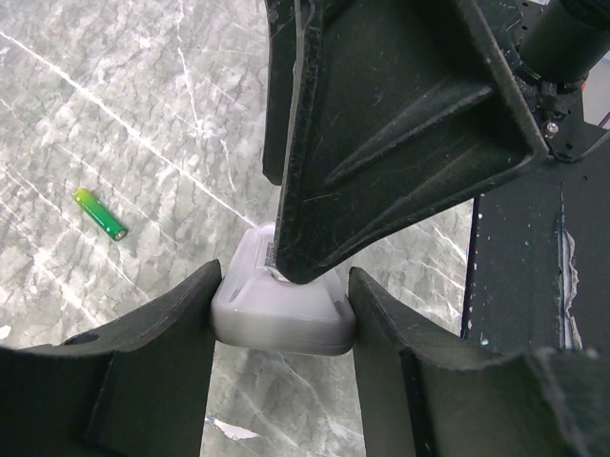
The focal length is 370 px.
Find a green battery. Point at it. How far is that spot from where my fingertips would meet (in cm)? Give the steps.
Where the fingertips would meet: pixel (288, 275), depth ≈ 14.9 cm
Green battery: pixel (86, 199), depth ≈ 23.5 cm
Ahead = object depth - fingertip depth = 23.5 - 14.9 = 8.6 cm
Right of the fingertips ≈ -13.2 cm
Down from the fingertips ≈ -3.8 cm
Distance = √(ahead² + right² + down²) = √(8.6² + (-13.2)² + (-3.8)²) = 16.2 cm
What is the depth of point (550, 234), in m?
0.268
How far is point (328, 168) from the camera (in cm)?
10.0
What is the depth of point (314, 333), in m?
0.114
